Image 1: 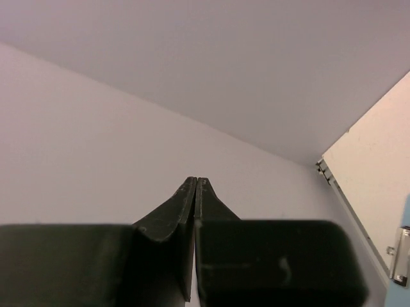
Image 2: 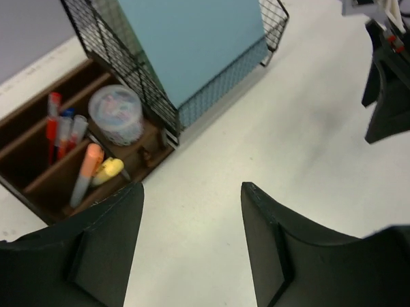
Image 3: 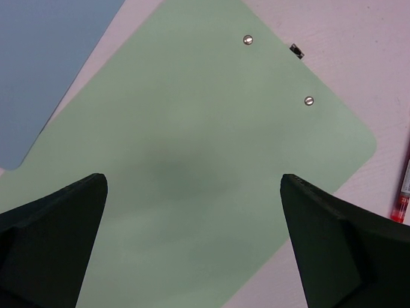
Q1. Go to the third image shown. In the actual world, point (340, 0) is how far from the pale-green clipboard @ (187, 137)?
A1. Around 180mm.

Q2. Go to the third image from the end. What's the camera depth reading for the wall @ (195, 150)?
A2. Around 495mm.

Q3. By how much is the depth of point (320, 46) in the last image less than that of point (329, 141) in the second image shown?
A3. 219mm.

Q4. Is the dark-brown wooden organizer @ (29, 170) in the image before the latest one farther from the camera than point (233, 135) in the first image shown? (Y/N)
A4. N.

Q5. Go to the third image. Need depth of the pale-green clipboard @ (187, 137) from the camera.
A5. Around 251mm.

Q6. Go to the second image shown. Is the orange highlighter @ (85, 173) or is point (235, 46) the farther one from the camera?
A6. Point (235, 46).

